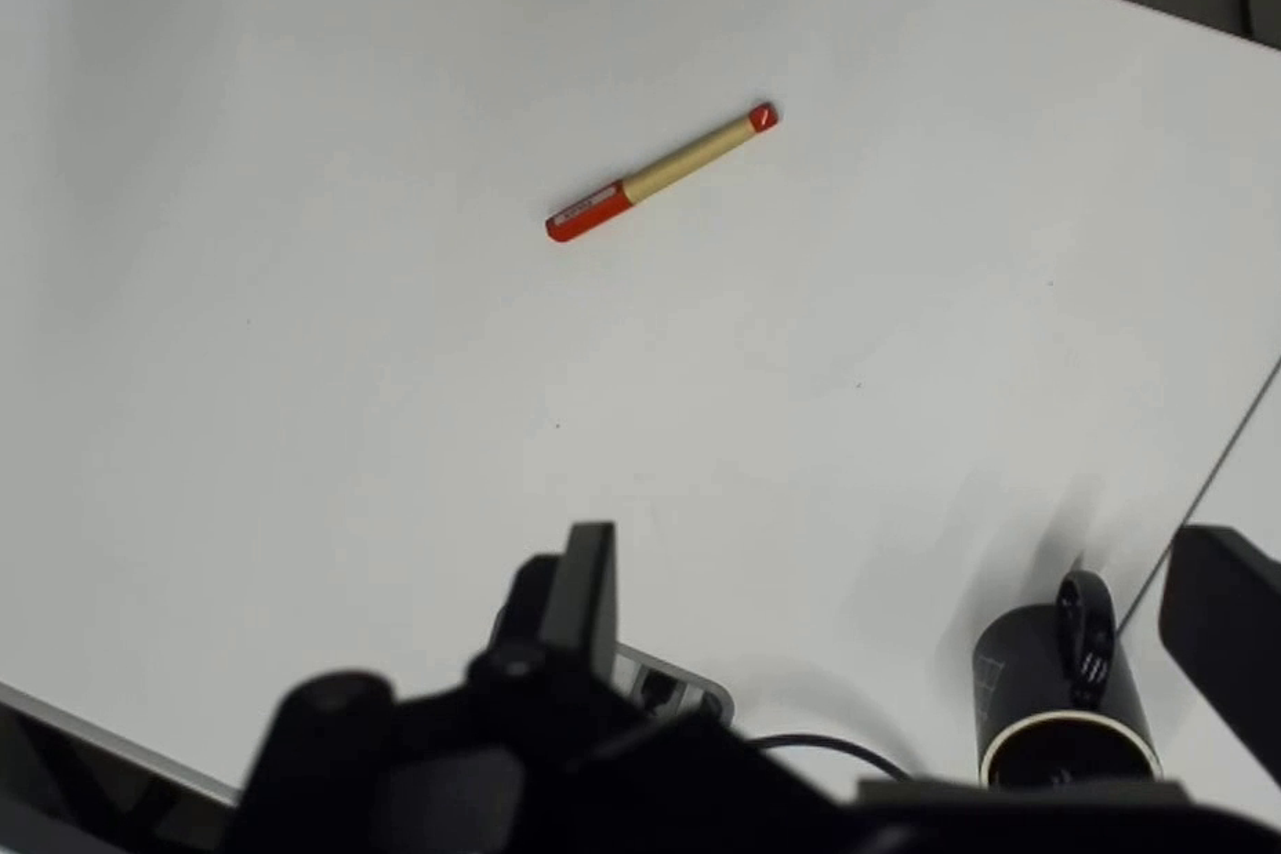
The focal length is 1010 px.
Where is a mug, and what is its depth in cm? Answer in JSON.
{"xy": [1059, 704], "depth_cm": 48.2}
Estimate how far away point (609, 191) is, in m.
0.526
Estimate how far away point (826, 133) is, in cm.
50.4
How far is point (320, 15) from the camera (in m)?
0.539
